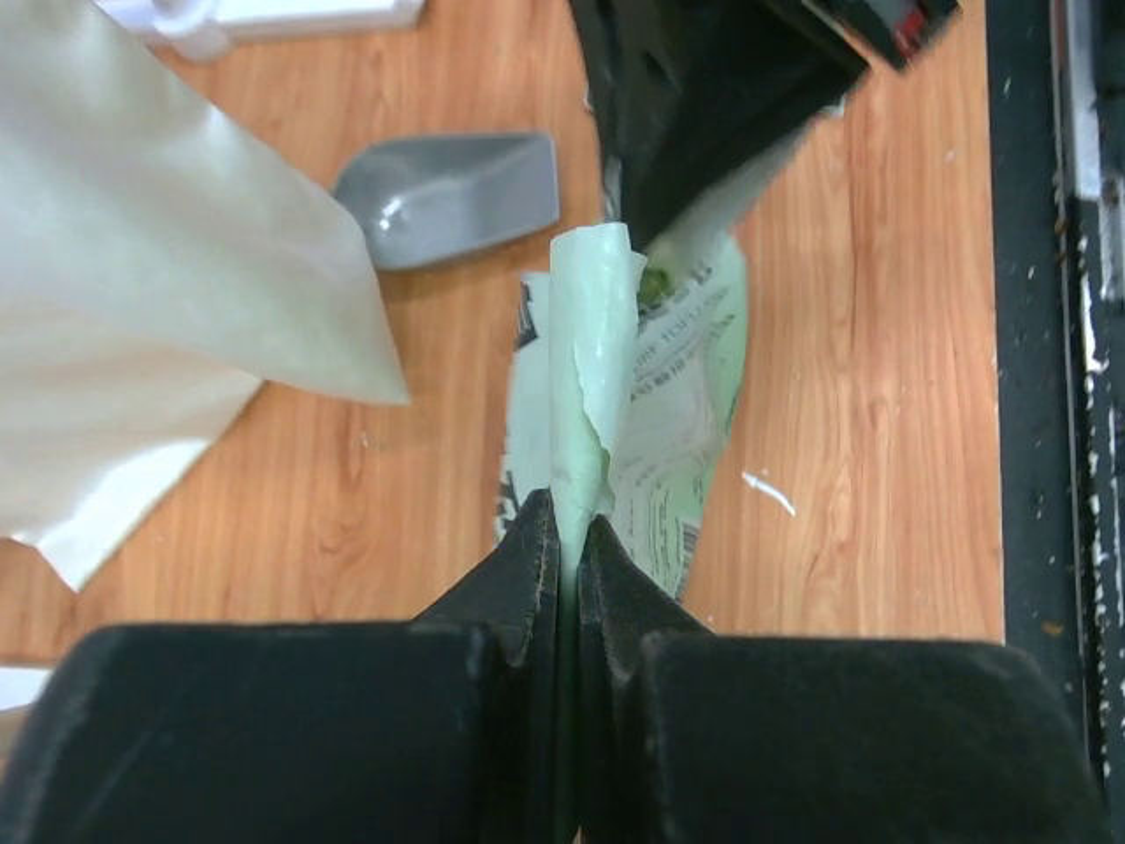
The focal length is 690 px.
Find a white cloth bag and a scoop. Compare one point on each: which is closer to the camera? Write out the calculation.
White cloth bag: at (178, 271), depth ≈ 24.5 cm
Scoop: at (431, 197), depth ≈ 42.7 cm
Compare the depths: 24.5 < 42.7
Answer: white cloth bag
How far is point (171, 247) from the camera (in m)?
0.240
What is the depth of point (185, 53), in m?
0.490
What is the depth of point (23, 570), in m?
0.478
